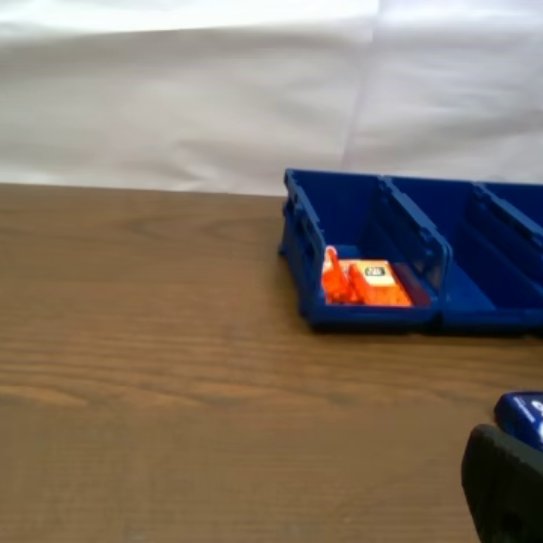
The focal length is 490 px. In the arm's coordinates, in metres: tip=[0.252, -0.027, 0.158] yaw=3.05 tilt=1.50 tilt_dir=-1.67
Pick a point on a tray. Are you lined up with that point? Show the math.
Tray: pixel (500, 248)
Where the gripper would land if it went straight down: below the picture
Offset right in the picture ≈ 0.249 m
Offset up in the picture ≈ 0.345 m
Picture right, in the arm's axes = (cos(yaw), sin(yaw)) = (cos(3.05), sin(3.05)) = (-0.996, 0.091)
Picture up, in the arm's axes = (-sin(yaw), cos(yaw)) = (-0.091, -0.996)
Move = offset right · picture right + offset up · picture up = 0.249 · (-0.996, 0.091) + 0.345 · (-0.091, -0.996) = (-0.279, -0.321) m
Target = tip + move = (0.252, -0.027) + (-0.279, -0.321) = (-0.027, -0.348) m
Length of the move = √((-0.279)² + (-0.321)²) = 0.425 m
Lined up (within 0.02 m)? 0.425 ≥ 0.02, so no
